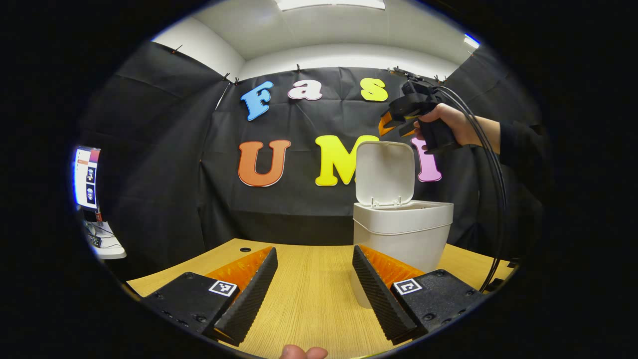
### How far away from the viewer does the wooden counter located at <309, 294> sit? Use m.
0.321 metres

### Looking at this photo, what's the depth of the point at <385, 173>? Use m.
0.405 metres

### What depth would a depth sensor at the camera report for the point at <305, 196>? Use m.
0.762 metres

